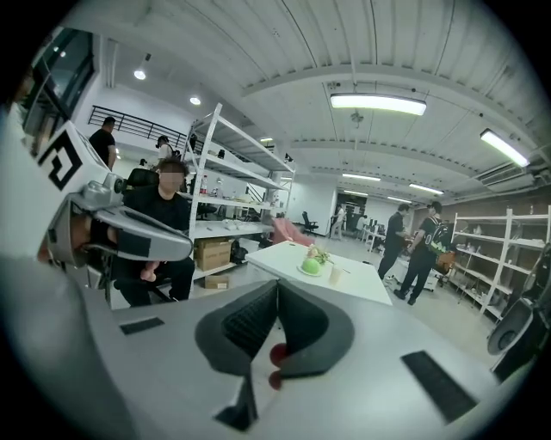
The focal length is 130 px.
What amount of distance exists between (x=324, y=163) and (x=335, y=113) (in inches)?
106.24

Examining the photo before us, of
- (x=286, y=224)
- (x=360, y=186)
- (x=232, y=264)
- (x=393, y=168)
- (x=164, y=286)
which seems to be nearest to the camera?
(x=164, y=286)

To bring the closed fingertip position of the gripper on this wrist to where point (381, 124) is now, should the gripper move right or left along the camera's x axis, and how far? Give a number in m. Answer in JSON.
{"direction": "right", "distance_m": 1.864}

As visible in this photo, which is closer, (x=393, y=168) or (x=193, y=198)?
(x=193, y=198)

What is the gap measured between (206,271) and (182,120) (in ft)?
16.163

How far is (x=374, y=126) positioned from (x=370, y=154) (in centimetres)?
118.1

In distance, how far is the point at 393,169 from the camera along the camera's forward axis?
3.024 metres

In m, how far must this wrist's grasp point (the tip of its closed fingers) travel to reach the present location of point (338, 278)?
0.641

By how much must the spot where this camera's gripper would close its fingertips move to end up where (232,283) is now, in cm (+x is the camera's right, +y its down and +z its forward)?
(-57.3, 81.1, 140.2)

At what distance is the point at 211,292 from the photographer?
4.060 ft

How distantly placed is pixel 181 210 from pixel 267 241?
1.926 metres

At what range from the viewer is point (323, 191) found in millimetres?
5279

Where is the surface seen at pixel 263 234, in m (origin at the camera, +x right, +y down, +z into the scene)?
(-0.354, 0.425, 3.040)

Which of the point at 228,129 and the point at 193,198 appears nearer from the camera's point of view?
the point at 193,198

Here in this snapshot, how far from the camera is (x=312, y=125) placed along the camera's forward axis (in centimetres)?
241.7

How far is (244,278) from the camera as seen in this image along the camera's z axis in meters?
1.683

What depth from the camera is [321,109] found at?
185.5cm

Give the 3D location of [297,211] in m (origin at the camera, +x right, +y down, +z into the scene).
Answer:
(0.893, -0.208, 5.845)

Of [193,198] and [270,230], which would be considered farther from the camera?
[270,230]

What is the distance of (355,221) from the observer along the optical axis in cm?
490.9

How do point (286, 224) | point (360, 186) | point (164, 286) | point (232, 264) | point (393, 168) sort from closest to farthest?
point (164, 286) < point (232, 264) < point (286, 224) < point (393, 168) < point (360, 186)

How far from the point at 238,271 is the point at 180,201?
1307 millimetres

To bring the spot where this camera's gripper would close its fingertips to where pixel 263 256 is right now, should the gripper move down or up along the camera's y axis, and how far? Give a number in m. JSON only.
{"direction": "down", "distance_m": 0.195}

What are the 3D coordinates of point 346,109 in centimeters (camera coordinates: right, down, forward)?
(116.3, -181.6, 166.5)

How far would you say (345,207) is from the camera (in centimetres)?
513.0

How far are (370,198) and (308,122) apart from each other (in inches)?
162.97

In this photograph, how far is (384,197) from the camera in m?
4.401
